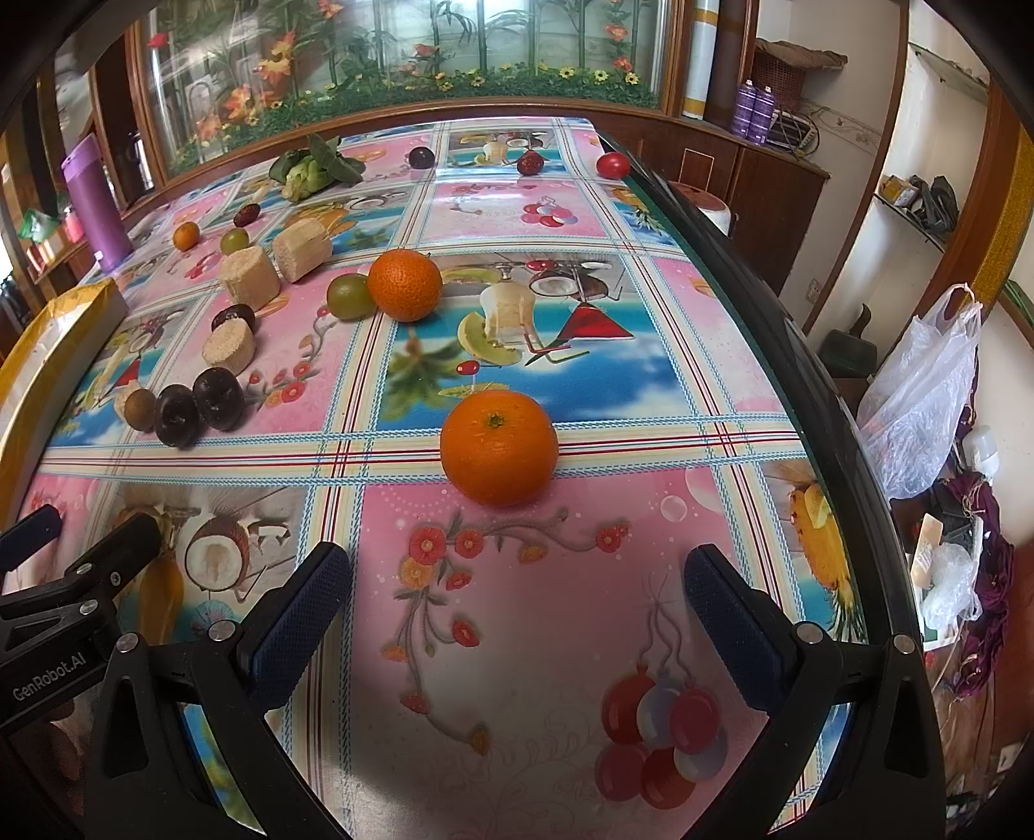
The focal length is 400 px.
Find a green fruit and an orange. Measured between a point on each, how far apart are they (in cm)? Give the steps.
Green fruit: at (349, 296), depth ≈ 16.8 cm
Orange: at (498, 448), depth ≈ 10.6 cm
Difference in the image plane ≈ 10.0 cm
Depth difference = 16.8 - 10.6 = 6.2 cm
Total distance = sqrt(difference in the image plane^2 + depth difference^2) = sqrt(10.0^2 + 6.2^2) = 11.8 cm
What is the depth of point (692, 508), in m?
0.122
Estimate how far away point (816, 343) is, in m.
0.967
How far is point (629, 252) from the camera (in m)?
0.222
